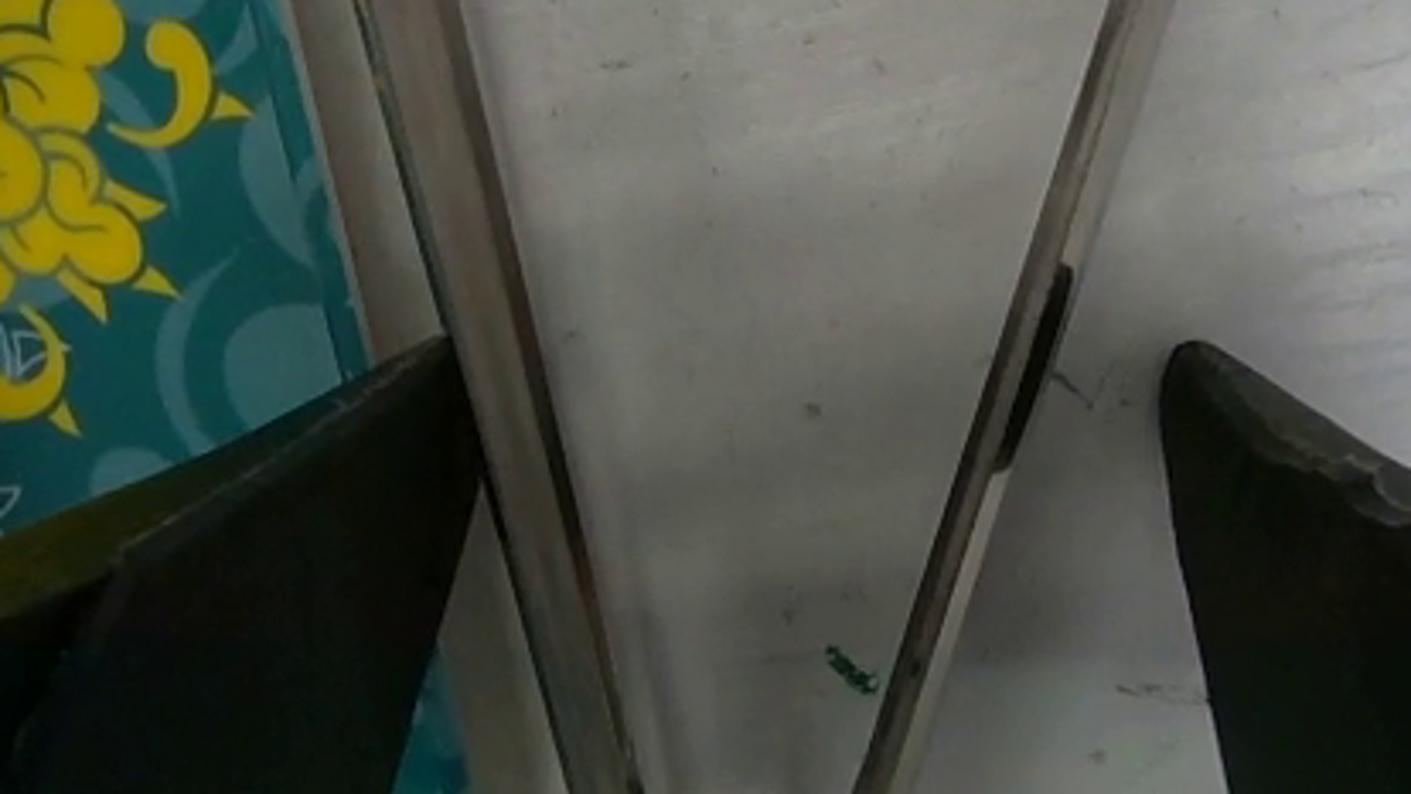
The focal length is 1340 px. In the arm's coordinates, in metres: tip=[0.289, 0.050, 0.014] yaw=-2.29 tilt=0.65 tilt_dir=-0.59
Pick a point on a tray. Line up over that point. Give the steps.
Tray: pixel (69, 260)
Where the gripper would land: (825, 362)
Error right in the picture: about -0.088 m
Error up in the picture: about 0.011 m
Picture right, in the arm's axes = (cos(yaw), sin(yaw)) = (cos(-2.29), sin(-2.29)) = (-0.659, -0.752)
Picture up, in the arm's axes = (-sin(yaw), cos(yaw)) = (0.752, -0.659)
Move = error right * picture right + error up * picture up = -0.088 * (-0.659, -0.752) + 0.011 * (0.752, -0.659) = (0.066, 0.059) m
Goal = tip + move = (0.289, 0.050) + (0.066, 0.059) = (0.355, 0.109) m
Distance to move = sqrt(0.066^2 + 0.059^2) = 0.089 m
Lined up to begin with (within 0.02 m)? 0.089 >= 0.02, so no
